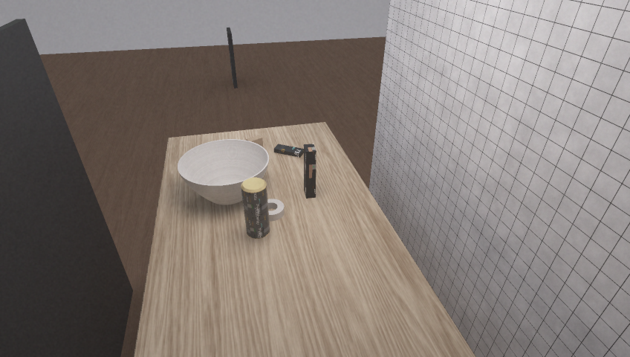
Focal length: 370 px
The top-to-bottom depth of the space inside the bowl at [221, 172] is 3.7 in.
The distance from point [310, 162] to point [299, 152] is 9.1 in.
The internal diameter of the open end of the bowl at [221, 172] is 8.4 in.
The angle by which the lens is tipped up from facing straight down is 56 degrees.
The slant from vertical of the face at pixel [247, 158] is 29 degrees.
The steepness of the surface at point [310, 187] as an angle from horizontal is 90 degrees.
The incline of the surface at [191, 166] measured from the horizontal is 64 degrees.
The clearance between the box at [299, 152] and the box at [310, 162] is 6.7 in.
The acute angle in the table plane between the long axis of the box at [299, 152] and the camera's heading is 71 degrees.
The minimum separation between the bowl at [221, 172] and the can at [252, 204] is 1.7 in.
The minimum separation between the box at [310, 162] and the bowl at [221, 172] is 3.4 in.
